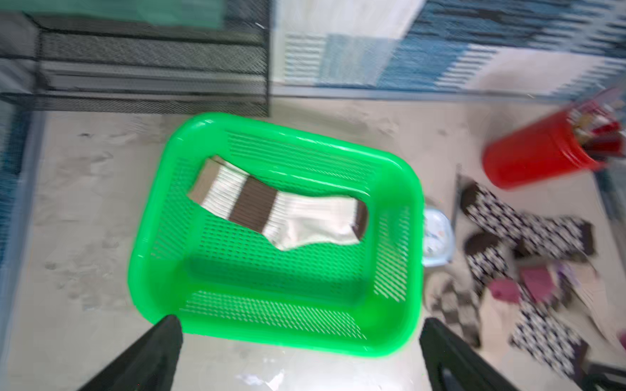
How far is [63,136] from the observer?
1.254 ft

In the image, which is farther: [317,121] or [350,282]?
[317,121]

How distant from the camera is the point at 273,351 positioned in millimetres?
369

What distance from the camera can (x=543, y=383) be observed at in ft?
1.425

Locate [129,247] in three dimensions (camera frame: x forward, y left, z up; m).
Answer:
(0.363, 0.282, -0.075)

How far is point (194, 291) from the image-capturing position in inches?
13.27

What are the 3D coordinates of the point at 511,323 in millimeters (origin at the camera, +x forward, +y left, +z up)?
(444, -360, -217)

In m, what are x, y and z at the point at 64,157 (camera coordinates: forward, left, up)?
(0.376, 0.400, 0.057)

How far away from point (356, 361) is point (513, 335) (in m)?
0.298

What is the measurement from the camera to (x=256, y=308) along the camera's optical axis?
33.5 cm

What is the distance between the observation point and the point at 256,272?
0.382 m

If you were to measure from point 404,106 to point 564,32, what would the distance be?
0.918ft

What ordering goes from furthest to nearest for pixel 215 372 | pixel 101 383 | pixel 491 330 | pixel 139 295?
pixel 491 330 > pixel 215 372 > pixel 139 295 > pixel 101 383

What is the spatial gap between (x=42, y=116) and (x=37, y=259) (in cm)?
21.9

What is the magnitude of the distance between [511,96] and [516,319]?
453 mm

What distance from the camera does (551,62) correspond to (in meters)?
0.493

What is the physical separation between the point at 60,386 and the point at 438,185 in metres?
0.661

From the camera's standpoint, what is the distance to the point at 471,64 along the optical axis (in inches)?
18.84

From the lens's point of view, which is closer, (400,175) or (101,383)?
(101,383)

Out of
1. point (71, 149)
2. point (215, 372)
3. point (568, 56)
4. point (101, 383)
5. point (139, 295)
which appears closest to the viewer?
point (101, 383)

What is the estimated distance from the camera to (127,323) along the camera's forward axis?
34.3 cm

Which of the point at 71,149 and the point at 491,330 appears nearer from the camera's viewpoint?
the point at 71,149

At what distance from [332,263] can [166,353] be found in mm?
339
